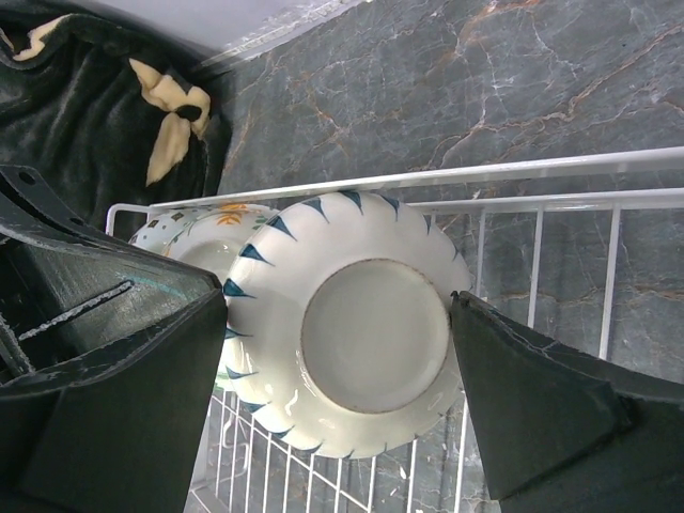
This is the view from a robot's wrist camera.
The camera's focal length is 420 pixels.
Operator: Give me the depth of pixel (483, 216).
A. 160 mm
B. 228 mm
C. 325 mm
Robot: B
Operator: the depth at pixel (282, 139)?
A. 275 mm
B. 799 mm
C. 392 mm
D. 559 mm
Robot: C
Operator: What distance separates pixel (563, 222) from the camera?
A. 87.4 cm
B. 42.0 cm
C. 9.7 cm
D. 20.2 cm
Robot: D
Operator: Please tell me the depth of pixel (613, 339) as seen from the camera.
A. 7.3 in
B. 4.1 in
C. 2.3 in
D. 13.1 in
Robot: A
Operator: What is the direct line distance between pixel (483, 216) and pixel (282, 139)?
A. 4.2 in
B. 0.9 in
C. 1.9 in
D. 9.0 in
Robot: D
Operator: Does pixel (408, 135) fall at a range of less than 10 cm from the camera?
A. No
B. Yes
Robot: A
